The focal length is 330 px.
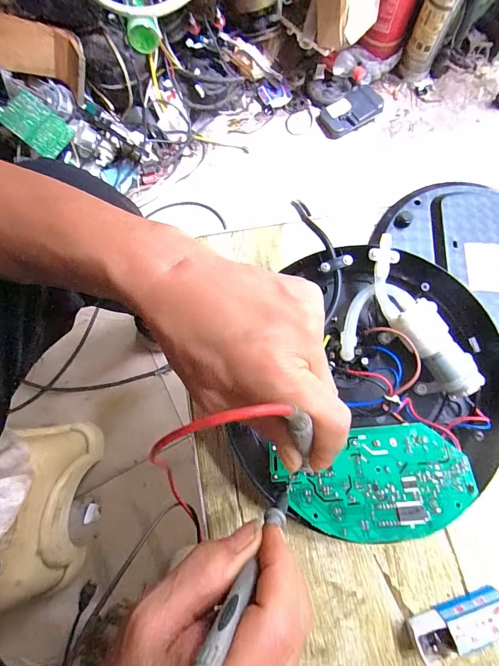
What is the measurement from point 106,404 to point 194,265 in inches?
27.01

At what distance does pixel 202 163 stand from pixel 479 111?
85.7cm

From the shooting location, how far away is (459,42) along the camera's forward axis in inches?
34.49

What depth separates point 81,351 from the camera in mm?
804

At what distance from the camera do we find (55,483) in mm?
623

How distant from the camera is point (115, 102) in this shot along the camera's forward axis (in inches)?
33.83

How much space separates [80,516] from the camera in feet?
2.391

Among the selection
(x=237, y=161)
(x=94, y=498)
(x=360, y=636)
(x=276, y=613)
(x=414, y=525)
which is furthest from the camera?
(x=237, y=161)

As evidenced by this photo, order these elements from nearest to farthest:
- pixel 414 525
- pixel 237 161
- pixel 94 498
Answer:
pixel 414 525, pixel 94 498, pixel 237 161

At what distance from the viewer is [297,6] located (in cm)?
81.1

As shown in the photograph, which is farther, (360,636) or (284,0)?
(284,0)

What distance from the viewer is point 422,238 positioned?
32.4 centimetres

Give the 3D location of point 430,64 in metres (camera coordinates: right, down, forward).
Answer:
(0.541, -0.803, 0.908)

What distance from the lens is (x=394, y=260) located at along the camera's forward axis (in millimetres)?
258

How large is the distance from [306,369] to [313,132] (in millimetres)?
991

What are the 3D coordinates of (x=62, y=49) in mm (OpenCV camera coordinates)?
(-426, -652, 753)

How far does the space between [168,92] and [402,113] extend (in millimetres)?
671

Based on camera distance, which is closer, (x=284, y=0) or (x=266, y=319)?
(x=266, y=319)

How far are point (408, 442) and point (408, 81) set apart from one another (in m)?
1.143

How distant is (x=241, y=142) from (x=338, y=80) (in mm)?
355

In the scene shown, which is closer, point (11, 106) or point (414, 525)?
point (414, 525)

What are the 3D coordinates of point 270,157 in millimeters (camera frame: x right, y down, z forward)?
(64, -517, 941)

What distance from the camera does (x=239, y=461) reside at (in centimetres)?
29.2
